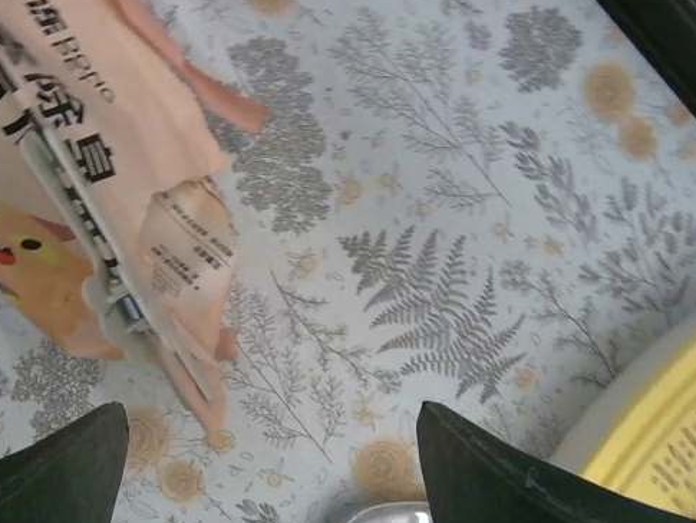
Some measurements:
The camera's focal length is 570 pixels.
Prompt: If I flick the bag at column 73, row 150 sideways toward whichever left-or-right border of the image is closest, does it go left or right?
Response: Left.

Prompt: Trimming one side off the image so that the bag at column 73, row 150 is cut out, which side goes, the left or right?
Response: Left.

